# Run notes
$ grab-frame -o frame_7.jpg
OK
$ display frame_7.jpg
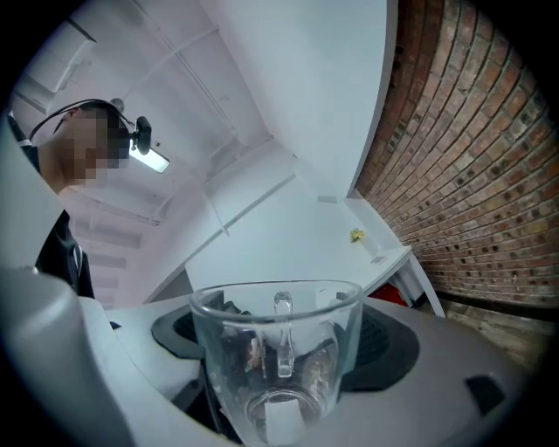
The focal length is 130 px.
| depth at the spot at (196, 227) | 6.4 ft |
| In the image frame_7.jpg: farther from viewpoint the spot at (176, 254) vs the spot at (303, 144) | the spot at (176, 254) |
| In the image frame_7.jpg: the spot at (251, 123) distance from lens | 5.7 ft |
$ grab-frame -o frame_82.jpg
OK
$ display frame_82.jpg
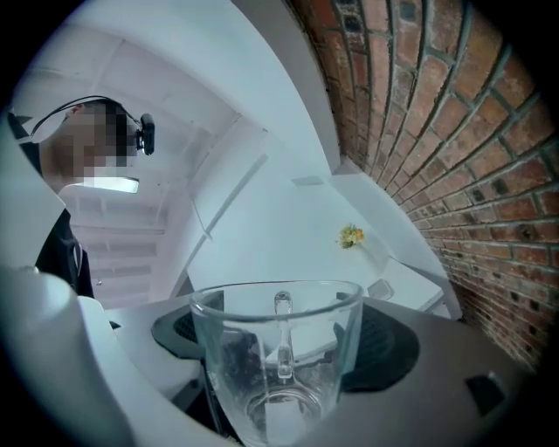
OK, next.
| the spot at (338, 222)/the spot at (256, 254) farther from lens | the spot at (256, 254) |
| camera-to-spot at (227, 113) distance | 4.7 ft |
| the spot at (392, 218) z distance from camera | 2.0 ft |
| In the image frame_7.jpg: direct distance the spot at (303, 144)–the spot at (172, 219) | 8.7 ft |
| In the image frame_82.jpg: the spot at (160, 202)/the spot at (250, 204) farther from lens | the spot at (160, 202) |
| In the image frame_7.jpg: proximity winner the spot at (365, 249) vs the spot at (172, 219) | the spot at (365, 249) |
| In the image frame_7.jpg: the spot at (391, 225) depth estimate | 3.5 ft |
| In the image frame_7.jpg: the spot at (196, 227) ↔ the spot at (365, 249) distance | 7.7 ft |
